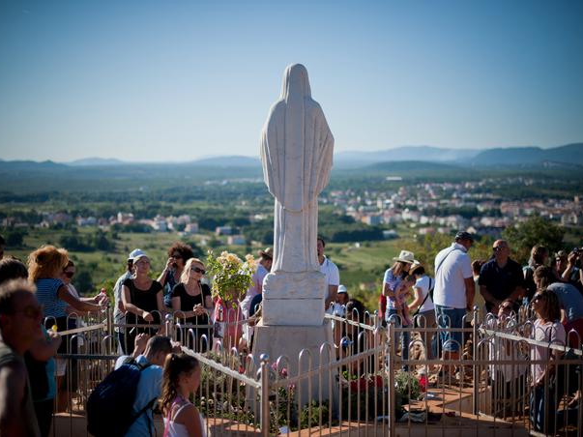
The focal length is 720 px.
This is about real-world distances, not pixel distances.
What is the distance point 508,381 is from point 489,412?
541 millimetres

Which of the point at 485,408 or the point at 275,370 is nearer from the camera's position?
the point at 275,370

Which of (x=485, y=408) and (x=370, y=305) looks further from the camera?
(x=370, y=305)

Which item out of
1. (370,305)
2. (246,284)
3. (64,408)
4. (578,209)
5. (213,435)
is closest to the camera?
(213,435)

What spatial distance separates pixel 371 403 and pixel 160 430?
7.53ft

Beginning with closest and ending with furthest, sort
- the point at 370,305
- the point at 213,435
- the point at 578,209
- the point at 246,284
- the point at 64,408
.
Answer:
1. the point at 213,435
2. the point at 64,408
3. the point at 246,284
4. the point at 370,305
5. the point at 578,209

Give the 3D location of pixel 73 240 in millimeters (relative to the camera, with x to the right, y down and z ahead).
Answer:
(-19898, 1990, 65871)

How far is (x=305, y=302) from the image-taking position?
8446mm

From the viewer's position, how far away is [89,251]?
6831 centimetres

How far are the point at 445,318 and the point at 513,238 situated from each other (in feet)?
65.9

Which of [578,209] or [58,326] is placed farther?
[578,209]

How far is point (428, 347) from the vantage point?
10773 mm

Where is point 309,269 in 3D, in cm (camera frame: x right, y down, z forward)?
(22, 60, 852)

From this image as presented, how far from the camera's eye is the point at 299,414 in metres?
6.41

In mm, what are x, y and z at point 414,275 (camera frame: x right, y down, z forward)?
(1920, 885, 11280)

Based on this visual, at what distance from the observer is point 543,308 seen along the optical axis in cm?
774

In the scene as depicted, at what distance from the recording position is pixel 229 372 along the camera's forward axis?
20.4 feet

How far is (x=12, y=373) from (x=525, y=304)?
27.9ft

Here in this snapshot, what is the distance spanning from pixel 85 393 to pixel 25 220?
47769 millimetres

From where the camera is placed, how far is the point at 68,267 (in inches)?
398

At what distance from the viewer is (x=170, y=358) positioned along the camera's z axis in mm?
5196

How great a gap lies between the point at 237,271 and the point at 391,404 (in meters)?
3.90

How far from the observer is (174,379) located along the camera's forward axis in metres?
5.18
